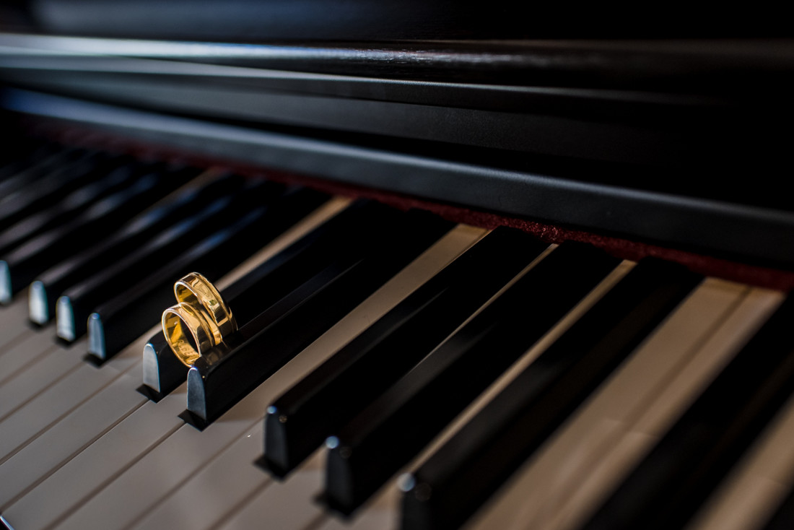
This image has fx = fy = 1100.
required jaw opening for the pair of gold rings at x=196, y=318 - 2.0 cm
range to the black piano key at x=455, y=374 - 26.2 cm
the pair of gold rings at x=196, y=318 distance from viewpoint - 29.0 cm
the pair of gold rings at x=196, y=318 distance from the black piano key at x=455, y=374 - 7.3 cm
depth to the smaller gold ring at x=188, y=332 - 30.9 cm
